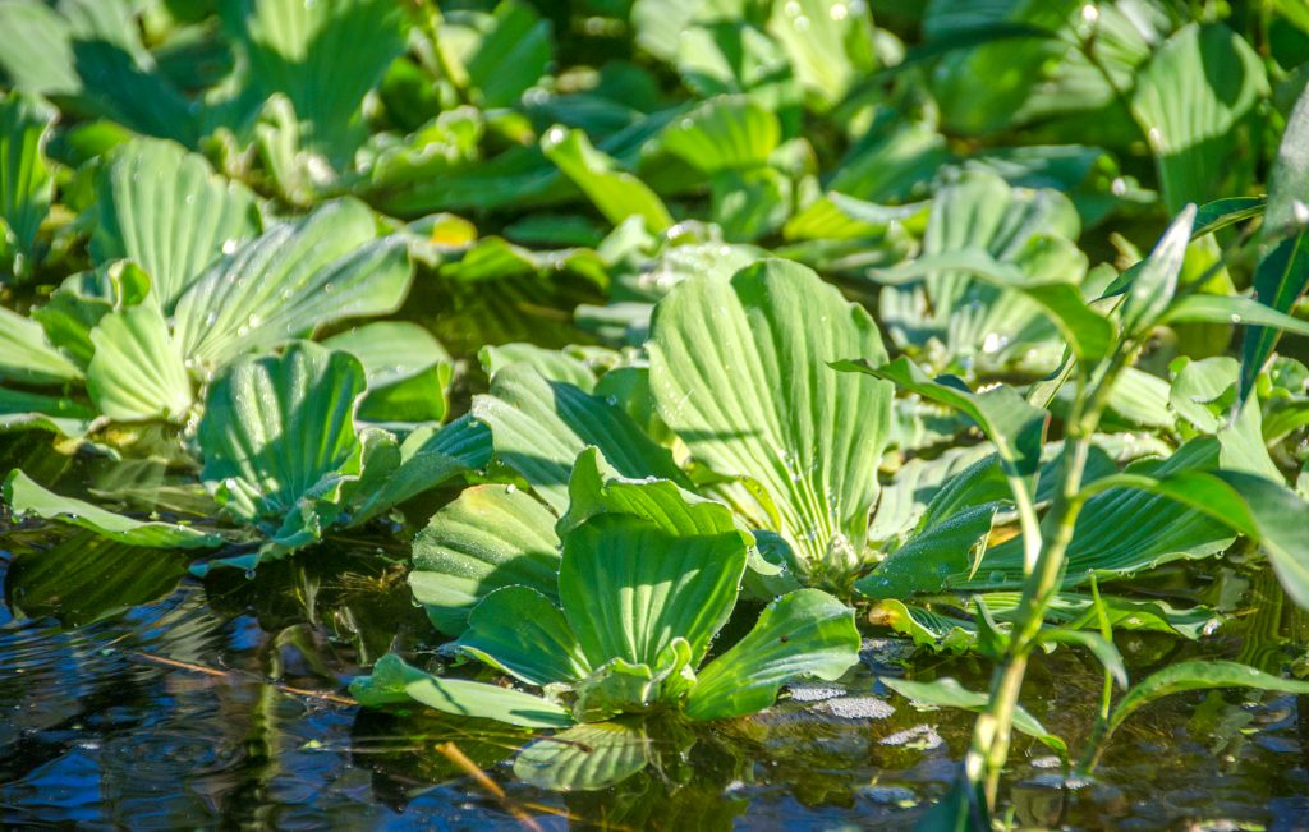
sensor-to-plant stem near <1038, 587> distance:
0.613 m
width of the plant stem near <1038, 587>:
0.008 m
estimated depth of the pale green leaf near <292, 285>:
0.969 m
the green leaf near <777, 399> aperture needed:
0.080 m
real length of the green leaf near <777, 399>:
0.118 m
